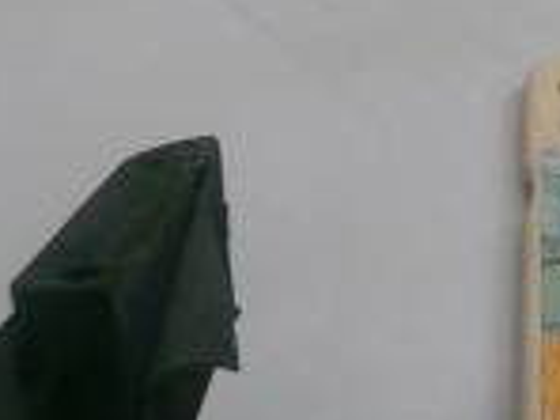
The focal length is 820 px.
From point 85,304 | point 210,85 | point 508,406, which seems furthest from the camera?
point 210,85

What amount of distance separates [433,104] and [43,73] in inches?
5.09

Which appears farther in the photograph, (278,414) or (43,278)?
(278,414)

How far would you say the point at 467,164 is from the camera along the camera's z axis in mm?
245

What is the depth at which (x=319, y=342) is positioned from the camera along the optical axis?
19.8 cm

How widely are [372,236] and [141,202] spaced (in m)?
0.136

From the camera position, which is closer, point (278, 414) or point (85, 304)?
point (85, 304)

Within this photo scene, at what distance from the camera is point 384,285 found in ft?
0.691

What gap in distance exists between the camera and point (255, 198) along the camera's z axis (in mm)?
238

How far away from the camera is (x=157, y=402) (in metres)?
0.085

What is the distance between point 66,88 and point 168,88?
3.2 cm

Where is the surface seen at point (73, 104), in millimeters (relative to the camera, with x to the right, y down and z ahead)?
(-63, -33, 275)

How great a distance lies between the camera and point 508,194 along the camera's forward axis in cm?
23.3

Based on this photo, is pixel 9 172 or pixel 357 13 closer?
pixel 9 172

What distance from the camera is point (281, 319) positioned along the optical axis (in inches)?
8.04

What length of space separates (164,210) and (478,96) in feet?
0.655

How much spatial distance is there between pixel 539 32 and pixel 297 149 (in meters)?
0.114

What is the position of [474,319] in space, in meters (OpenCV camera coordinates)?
(0.049, 0.028, 0.200)

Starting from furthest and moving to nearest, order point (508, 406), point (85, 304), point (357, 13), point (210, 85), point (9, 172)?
point (357, 13) > point (210, 85) > point (9, 172) > point (508, 406) > point (85, 304)

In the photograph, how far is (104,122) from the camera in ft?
0.878

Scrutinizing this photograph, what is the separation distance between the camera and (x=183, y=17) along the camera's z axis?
31.3 centimetres

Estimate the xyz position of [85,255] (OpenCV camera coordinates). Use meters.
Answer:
(-0.018, 0.005, 0.084)

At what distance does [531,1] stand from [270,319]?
0.186 meters
